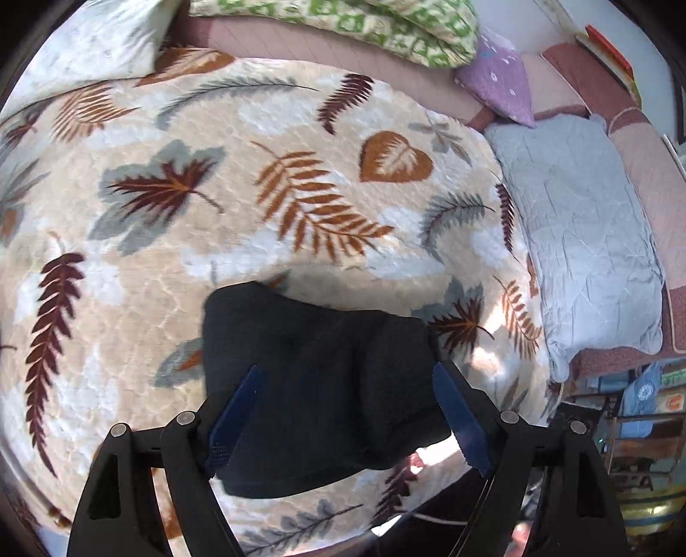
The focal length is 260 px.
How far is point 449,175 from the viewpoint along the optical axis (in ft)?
1.171

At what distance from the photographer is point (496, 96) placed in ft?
1.359

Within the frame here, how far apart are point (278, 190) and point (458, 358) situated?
0.863 feet

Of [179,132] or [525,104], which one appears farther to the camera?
[525,104]

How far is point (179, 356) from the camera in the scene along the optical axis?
16.7 cm

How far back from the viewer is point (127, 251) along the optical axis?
15.7 cm

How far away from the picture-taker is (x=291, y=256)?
221 mm

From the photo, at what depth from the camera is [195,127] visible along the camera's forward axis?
204 millimetres

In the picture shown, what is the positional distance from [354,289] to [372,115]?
270 mm

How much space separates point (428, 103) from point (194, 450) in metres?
0.619

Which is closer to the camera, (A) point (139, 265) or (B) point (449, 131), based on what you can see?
(A) point (139, 265)

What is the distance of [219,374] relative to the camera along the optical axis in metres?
0.159

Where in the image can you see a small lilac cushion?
(501, 82)

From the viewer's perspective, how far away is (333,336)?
0.189 m

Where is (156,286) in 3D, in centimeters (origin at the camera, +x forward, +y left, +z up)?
(16.9, 15.0, 0.5)

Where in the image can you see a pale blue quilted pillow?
(587, 240)

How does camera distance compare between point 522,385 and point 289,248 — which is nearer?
point 289,248

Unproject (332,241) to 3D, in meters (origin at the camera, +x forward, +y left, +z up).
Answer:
(0.242, 0.013, 0.048)

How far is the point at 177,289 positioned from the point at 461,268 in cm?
30.9
